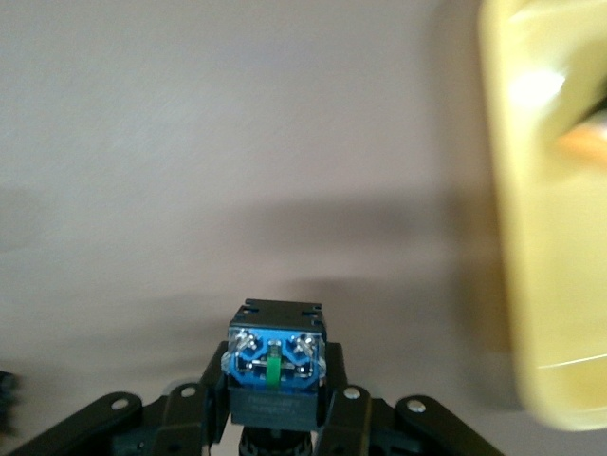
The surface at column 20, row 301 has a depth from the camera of 8.3 in.
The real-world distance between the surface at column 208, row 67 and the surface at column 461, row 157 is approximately 5.9 in.
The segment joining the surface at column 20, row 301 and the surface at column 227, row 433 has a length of 5.8 in.
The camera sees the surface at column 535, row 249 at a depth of 8.7 in.
